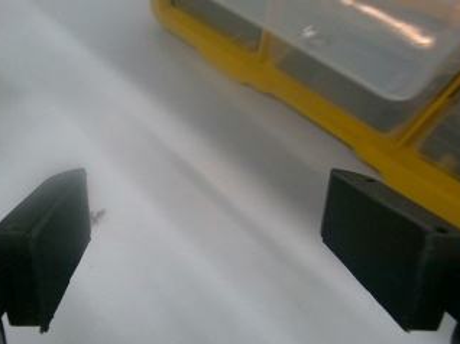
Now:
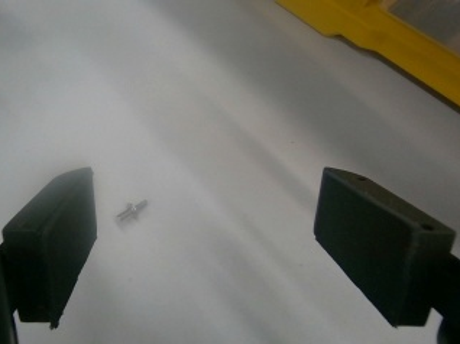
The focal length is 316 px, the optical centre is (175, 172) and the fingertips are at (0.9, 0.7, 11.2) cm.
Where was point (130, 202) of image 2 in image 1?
[92, 210]
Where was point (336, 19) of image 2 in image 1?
[242, 72]
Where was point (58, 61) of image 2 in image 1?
[41, 112]
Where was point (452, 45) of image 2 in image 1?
[312, 86]
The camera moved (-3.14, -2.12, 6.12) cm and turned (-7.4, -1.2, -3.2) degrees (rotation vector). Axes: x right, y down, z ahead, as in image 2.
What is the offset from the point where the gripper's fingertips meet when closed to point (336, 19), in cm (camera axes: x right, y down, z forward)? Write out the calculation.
Same point in image 1: (242, 72)
Lens distortion: small
Without the rotation = (242, 72) rotated by (7.4, 1.2, 3.2) degrees = (260, 29)
Shift in x = 260 - 336 = -76 px
Pixels from centre = 260 - 175 = 85 px
Depth = (focal length * move right - pixels from centre * move ahead) / shift = (316 * (-3.14) - 85 * 6.12) / (-76) = (-992.24 - 520.2) / (-76) = -1512.44 / (-76) = 19.9 cm
Right of the camera ~ 10.2 cm
Down from the camera ~ -9.8 cm
From the fingertips = (right, down, depth) - fingertips = (10.2, -9.8, 19.9) - (0.9, 0.7, 11.2) = (9.3, -10.5, 8.7) cm
Between the fingers? no
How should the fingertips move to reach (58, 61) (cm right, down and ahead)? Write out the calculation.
Same point in image 1: (41, 112)
Lens distortion: small
Without the rotation = (41, 112) rotated by (7.4, 1.2, 3.2) degrees = (49, 62)
Shift in x = 49 - 58 = -9 px, too small to triangulate
Estimated depth ~ 22.0 cm
Right of the camera = (x - centre x) * depth / focal length = (58 - 175) * 22.0 / 316 = -8.1 cm
Down from the camera = (y - centre y) * depth / focal length = (61 - 172) * 22.0 / 316 = -7.7 cm
From the fingertips = (right, down, depth) - fingertips = (-8.1, -7.7, 22.0) - (0.9, 0.7, 11.2) = (-9.0, -8.4, 10.8) cm
Between the fingers? no
